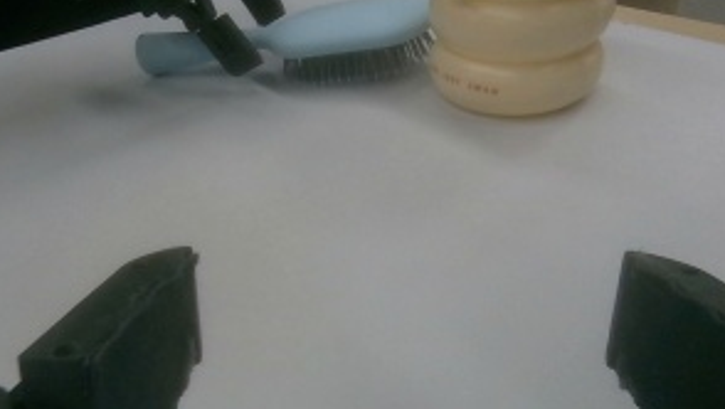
Prompt: Quick sanity check: the brush at (351, 28) more than 500 millimetres out from the camera? True or false?
Response: false

Prompt: Compared with the surface at (452, 136), is the surface at (336, 400) closer to the camera? True or false?
Response: true

Prompt: Compare the surface at (371, 279) with the cup at (521, 28): which one is closer to the camera?
Response: the surface at (371, 279)

